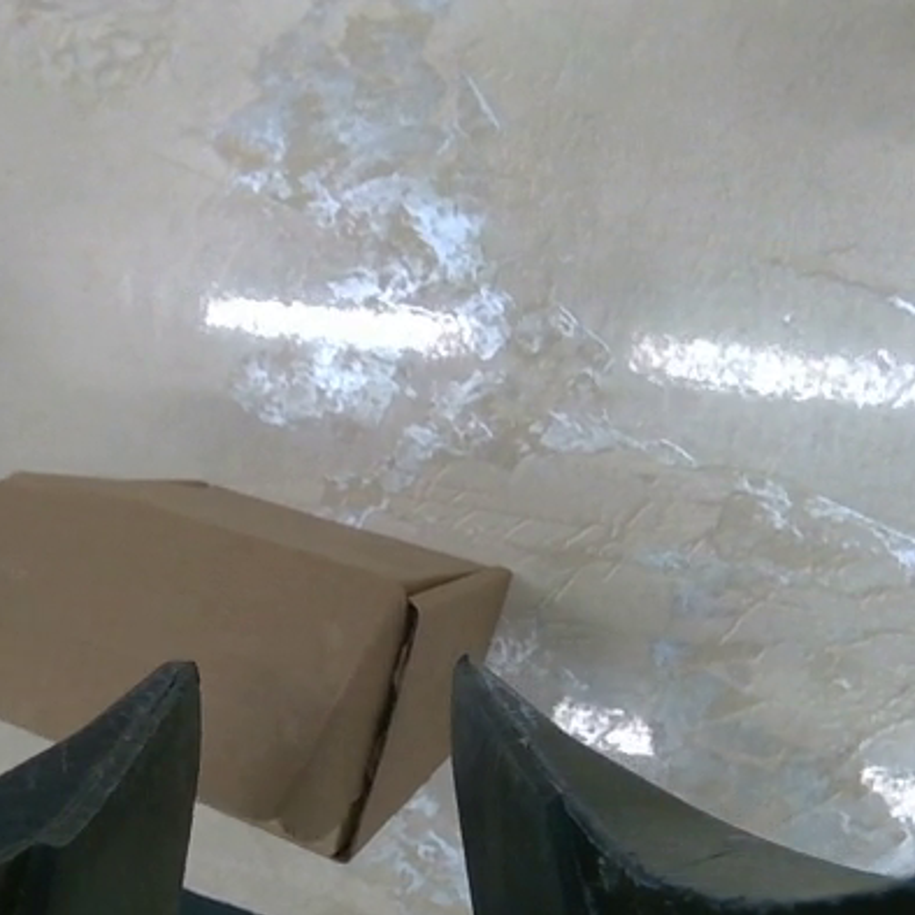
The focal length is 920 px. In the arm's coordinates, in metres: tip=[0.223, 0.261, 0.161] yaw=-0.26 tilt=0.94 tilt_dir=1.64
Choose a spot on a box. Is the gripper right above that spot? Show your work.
Box: at (323, 628)
Where the gripper would land: (409, 655)
Offset right in the image ≈ -0.014 m
Offset up in the image ≈ 0.006 m
Image right, in the arm's axes = (cos(yaw), sin(yaw)) = (cos(-0.26), sin(-0.26)) = (0.966, -0.257)
Image up, in the arm's axes = (-sin(yaw), cos(yaw)) = (0.257, 0.966)
Move = offset right × image right + offset up × image up = -0.014 × (0.966, -0.257) + 0.006 × (0.257, 0.966) = (-0.012, 0.009) m
New position = tip + move = (0.223, 0.261) + (-0.012, 0.009) = (0.211, 0.270) m
Length of the move = √((-0.012)² + 0.009²) = 0.015 m
Lined up (within 0.02 m)? 0.015 < 0.02, so yes
